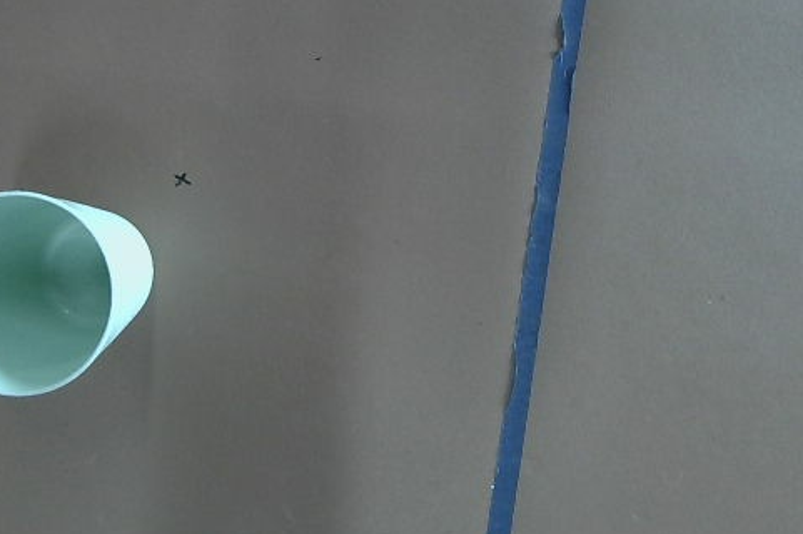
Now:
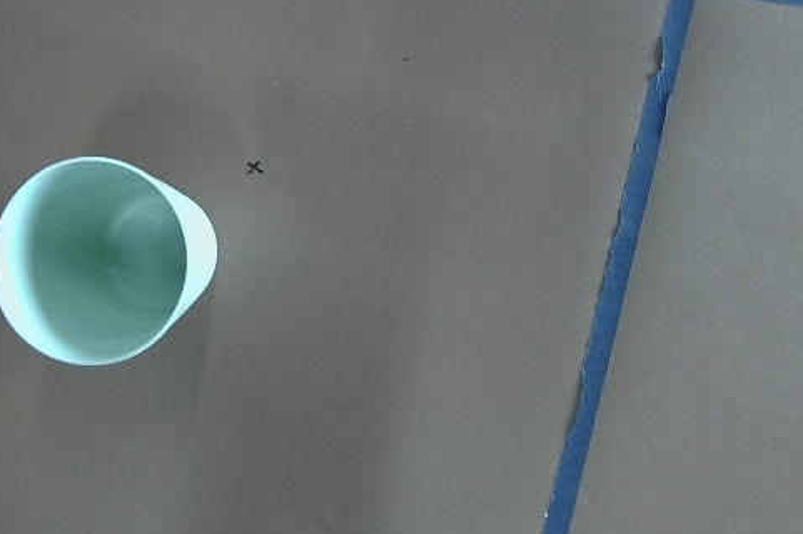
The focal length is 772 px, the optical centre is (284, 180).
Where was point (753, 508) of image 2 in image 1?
[686, 459]
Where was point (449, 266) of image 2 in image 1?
[379, 257]
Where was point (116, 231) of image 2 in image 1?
[51, 254]
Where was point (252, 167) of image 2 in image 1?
[180, 179]
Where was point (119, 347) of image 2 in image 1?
[55, 374]
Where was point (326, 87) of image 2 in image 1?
[243, 93]
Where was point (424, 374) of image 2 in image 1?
[365, 364]
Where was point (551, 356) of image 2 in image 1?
[484, 334]
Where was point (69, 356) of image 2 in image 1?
[6, 388]
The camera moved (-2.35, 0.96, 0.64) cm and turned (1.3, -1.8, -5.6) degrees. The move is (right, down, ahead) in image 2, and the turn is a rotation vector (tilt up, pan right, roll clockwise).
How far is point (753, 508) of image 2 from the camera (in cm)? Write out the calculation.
In image 1: (686, 459)
Lens distortion: small
With the camera's turn undone = (686, 459) rotated by (-1.3, 1.8, 5.6) degrees = (690, 524)
Shift in x = 690 − 753 = -63 px
Pixels from centre = 690 − 284 = 406 px
Depth = (focal length × move right − pixels from centre × move ahead) ÷ shift = (772 × (-2.35) − 406 × 0.64) ÷ (-63) = (-1814.2 − 259.84) ÷ (-63) = -2074.04 ÷ (-63) = 32.9 cm
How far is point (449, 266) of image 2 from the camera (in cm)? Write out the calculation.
In image 1: (379, 257)
Lens distortion: small
With the camera's turn undone = (379, 257) rotated by (-1.3, 1.8, 5.6) degrees = (395, 285)
Shift in x = 395 − 449 = -54 px
Pixels from centre = 395 − 284 = 111 px
Depth = (focal length × move right − pixels from centre × move ahead) ÷ shift = (772 × (-2.35) − 111 × 0.64) ÷ (-54) = (-1814.2 − 71.04) ÷ (-54) = -1885.24 ÷ (-54) = 34.9 cm
